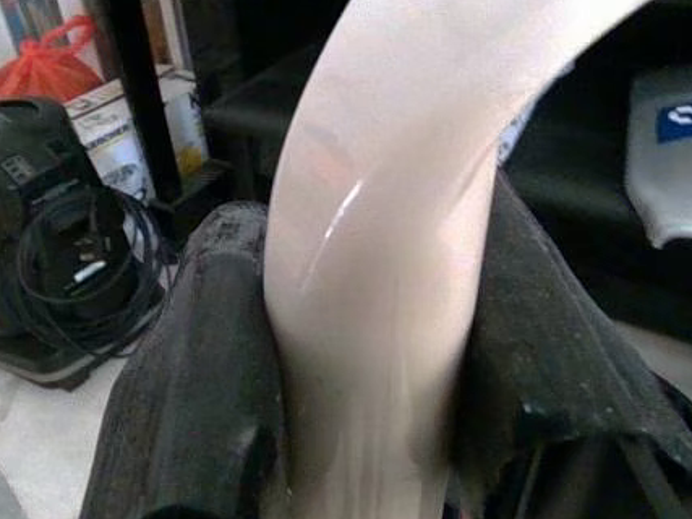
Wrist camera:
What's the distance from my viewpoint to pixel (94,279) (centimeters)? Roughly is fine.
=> I'd estimate 95 centimeters.
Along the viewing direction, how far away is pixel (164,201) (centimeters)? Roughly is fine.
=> Roughly 121 centimeters.
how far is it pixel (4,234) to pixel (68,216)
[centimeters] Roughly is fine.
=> About 10 centimeters.
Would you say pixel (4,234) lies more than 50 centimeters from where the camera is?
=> yep
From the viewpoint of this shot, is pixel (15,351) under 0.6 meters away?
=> nope
